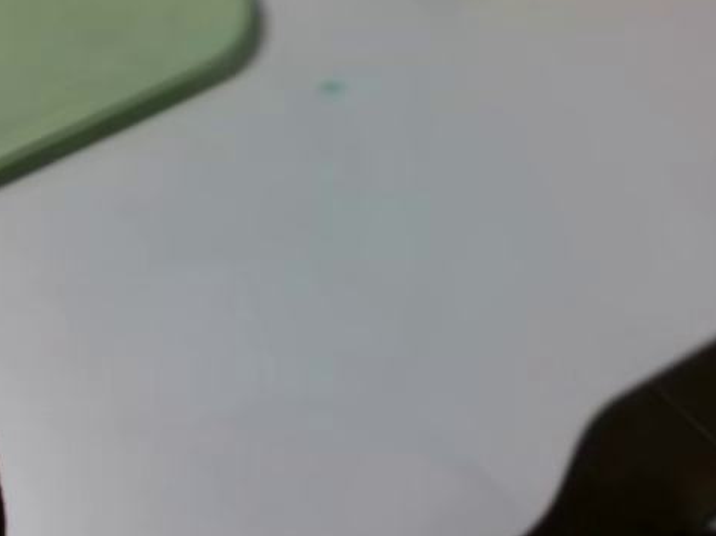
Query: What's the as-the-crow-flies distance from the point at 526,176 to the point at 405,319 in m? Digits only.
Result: 0.080
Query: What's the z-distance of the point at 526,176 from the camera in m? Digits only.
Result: 0.376
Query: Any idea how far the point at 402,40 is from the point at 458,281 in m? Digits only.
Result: 0.110
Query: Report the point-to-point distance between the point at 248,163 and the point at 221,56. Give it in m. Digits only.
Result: 0.047
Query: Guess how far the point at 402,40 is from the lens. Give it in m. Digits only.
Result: 0.392
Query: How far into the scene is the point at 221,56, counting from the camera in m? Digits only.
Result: 0.376
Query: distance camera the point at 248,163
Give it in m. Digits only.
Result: 0.367
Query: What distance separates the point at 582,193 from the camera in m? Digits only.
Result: 0.375
